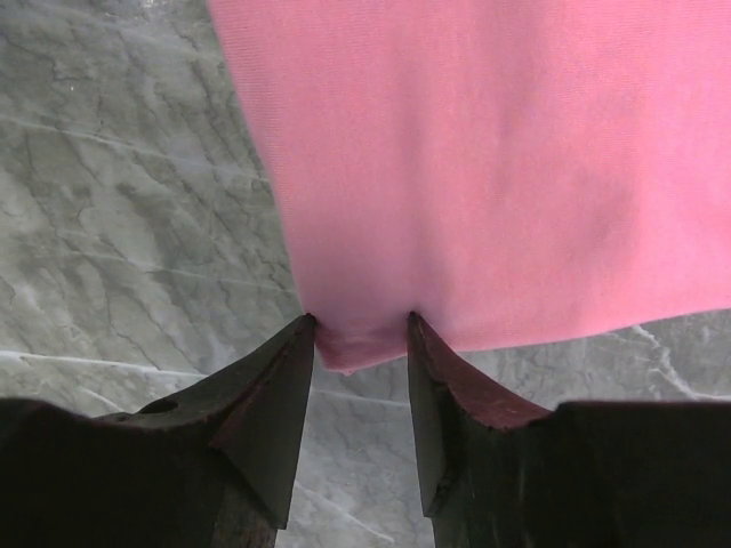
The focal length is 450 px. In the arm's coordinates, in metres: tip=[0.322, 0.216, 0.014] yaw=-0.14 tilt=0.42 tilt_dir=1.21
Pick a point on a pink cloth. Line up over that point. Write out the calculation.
Pink cloth: at (504, 170)
Spot straight below the gripper: (358, 324)
Offset right in the picture ≈ 0.043 m
Offset up in the picture ≈ 0.051 m
Picture right, in the arm's axes = (cos(yaw), sin(yaw)) = (cos(-0.14), sin(-0.14)) = (0.990, -0.140)
Picture up, in the arm's axes = (-sin(yaw), cos(yaw)) = (0.140, 0.990)
Move = offset right · picture right + offset up · picture up = 0.043 · (0.990, -0.140) + 0.051 · (0.140, 0.990) = (0.050, 0.044) m
Target = tip + move = (0.322, 0.216) + (0.050, 0.044) = (0.372, 0.260) m
Length of the move = √(0.050² + 0.044²) = 0.067 m
Lined up before moving (within 0.02 m)? 0.067 ≥ 0.02, so no
